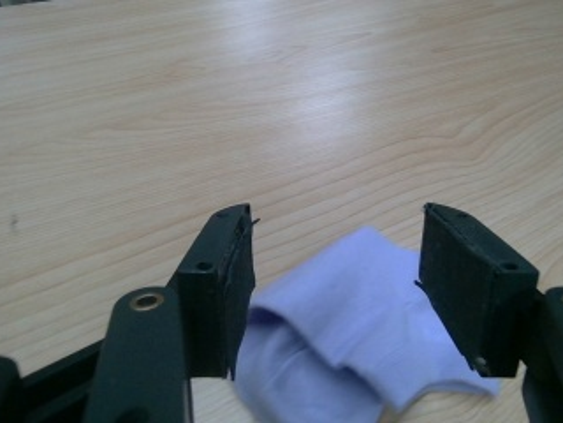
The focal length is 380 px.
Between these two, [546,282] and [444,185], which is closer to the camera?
[546,282]

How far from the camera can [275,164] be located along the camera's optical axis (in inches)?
10.00

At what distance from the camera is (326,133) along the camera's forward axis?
0.903 feet

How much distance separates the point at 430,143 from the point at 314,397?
192 millimetres

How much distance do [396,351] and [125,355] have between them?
13.6cm

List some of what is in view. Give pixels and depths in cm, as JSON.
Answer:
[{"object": "sock", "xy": [356, 325], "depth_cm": 16.9}]

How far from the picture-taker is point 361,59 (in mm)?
343

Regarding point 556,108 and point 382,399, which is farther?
point 556,108

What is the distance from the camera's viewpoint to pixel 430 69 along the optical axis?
0.334 meters

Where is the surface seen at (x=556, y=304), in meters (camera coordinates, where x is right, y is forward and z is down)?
(0.047, 0.062, 0.016)

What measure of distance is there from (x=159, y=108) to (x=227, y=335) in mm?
252

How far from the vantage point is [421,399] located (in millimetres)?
162

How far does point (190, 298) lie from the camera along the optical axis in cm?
7.3

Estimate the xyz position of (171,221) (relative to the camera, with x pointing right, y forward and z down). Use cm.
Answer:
(-6.3, 22.3, 0.6)

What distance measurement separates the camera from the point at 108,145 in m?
0.264

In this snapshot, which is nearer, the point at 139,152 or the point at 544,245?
the point at 544,245

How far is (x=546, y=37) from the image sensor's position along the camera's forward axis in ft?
1.236

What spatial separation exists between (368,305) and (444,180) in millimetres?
114
